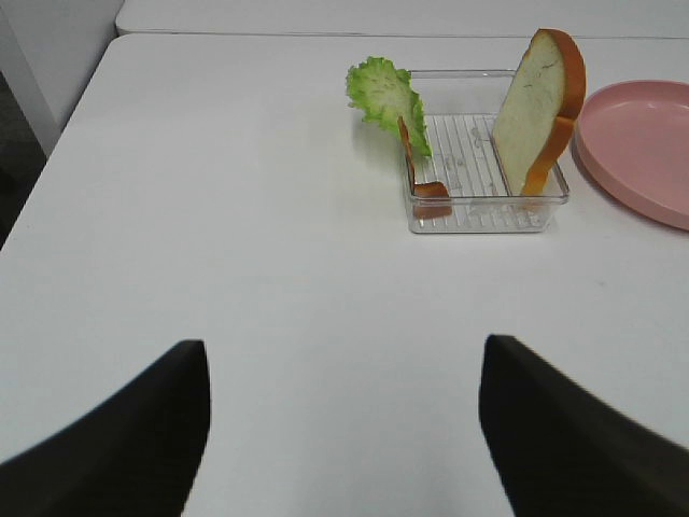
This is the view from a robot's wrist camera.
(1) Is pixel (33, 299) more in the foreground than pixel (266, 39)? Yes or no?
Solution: Yes
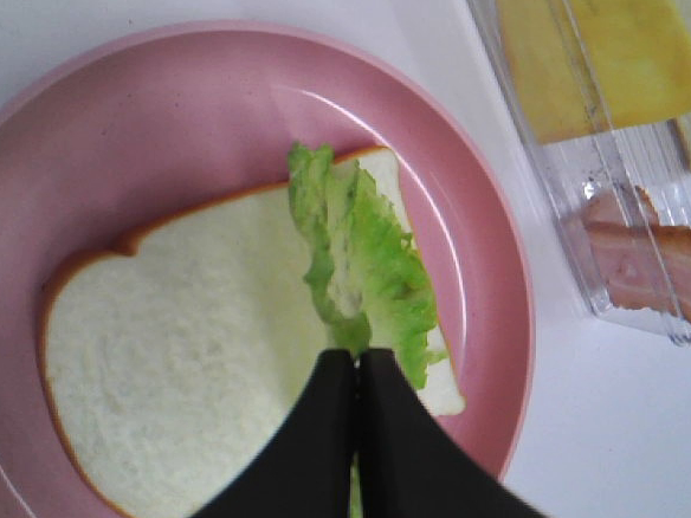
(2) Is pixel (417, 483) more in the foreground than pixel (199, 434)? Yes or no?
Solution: Yes
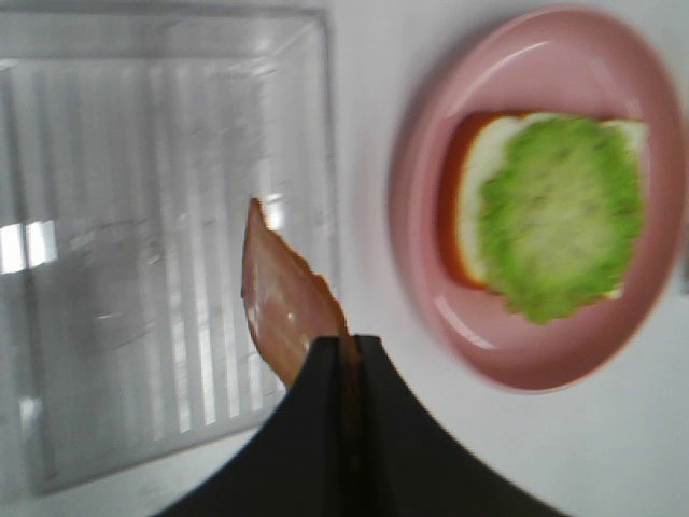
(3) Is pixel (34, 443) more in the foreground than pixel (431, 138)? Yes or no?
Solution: Yes
